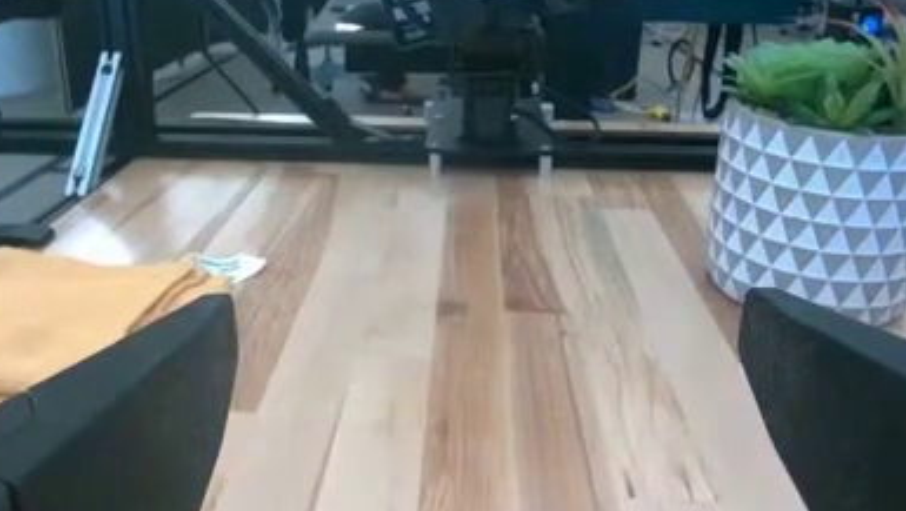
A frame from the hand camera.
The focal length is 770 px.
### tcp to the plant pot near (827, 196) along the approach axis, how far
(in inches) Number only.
12.4

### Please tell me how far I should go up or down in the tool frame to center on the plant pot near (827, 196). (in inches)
4.0 down

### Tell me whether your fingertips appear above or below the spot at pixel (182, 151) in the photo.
below

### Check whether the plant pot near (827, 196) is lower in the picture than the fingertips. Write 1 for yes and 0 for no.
0

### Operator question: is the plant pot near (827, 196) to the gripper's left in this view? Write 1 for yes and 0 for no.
0

